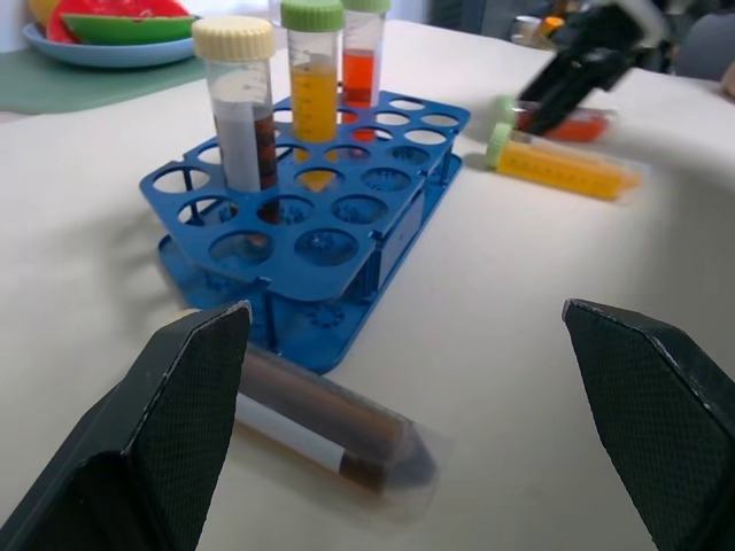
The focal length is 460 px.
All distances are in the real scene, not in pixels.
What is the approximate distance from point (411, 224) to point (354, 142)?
0.231ft

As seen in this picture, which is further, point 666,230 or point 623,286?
point 666,230

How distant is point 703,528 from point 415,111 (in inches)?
12.32

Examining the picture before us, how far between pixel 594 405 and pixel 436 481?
87 mm

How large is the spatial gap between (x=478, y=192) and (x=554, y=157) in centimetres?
6.7

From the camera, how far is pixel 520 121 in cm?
39.7

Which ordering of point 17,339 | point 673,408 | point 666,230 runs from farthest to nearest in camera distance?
point 666,230 → point 17,339 → point 673,408

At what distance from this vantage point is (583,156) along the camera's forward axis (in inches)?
13.30

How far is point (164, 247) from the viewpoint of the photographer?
258mm

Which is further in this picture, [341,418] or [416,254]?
[416,254]

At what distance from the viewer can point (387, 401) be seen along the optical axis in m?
0.187

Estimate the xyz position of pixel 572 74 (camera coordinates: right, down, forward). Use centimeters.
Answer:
(16.7, -16.5, 36.7)

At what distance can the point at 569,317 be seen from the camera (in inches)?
3.80

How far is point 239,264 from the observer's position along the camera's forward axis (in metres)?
0.200

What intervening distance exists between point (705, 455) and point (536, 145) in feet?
1.068

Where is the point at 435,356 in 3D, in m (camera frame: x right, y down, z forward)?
(0.031, 0.037, 0.207)

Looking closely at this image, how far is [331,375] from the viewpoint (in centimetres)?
19.7

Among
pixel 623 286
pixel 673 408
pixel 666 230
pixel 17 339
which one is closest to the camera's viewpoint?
pixel 673 408

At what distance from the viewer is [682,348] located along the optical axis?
7.0 centimetres

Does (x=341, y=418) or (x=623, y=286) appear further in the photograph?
(x=623, y=286)

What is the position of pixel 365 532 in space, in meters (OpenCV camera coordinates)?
(-0.001, 0.084, 0.146)

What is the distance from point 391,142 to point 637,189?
0.206m

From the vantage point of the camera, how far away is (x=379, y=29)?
30.6 cm
